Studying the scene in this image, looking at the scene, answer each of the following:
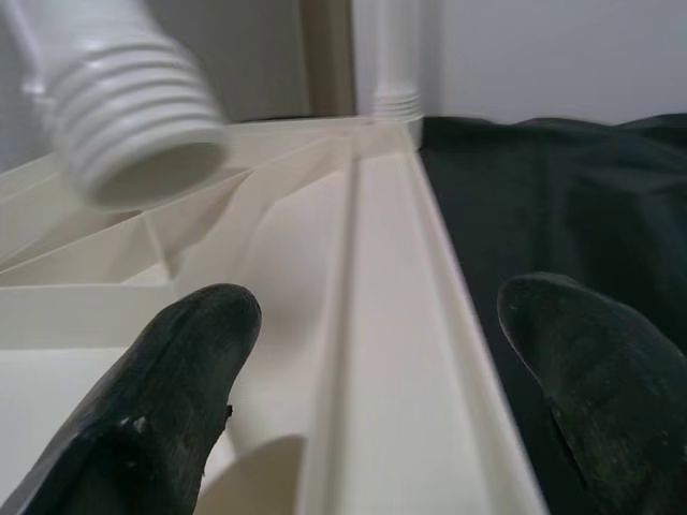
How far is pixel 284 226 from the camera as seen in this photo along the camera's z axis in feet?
0.945

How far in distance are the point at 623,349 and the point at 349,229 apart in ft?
0.647

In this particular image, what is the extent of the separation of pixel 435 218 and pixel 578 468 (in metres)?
0.187

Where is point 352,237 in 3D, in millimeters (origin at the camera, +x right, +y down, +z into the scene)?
(6, -7, 245)

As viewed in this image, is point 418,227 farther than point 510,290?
Yes

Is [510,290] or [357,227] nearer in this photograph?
[510,290]

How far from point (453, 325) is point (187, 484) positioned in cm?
11.9

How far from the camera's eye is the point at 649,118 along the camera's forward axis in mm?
413

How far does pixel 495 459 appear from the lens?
0.115 m

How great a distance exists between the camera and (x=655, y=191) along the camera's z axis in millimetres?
251

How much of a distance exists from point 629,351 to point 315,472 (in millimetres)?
87

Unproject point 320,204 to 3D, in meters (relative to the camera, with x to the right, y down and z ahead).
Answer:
(-0.016, -0.033, 0.320)

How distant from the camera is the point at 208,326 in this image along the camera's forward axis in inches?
3.09

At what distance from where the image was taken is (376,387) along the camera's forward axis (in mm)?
144

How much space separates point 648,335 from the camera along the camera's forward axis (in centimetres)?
6.5

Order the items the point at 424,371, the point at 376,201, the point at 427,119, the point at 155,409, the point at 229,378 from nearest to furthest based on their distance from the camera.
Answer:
the point at 155,409 → the point at 229,378 → the point at 424,371 → the point at 376,201 → the point at 427,119

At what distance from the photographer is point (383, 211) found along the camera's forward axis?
27.4cm

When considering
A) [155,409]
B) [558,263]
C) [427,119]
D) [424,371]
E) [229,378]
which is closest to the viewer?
[155,409]

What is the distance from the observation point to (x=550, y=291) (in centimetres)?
8.5

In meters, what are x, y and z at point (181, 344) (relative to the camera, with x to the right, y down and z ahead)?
(-0.026, 0.016, 0.071)

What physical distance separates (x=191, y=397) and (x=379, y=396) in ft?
0.276

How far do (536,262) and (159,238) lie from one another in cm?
21.6

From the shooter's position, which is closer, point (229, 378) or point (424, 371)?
point (229, 378)
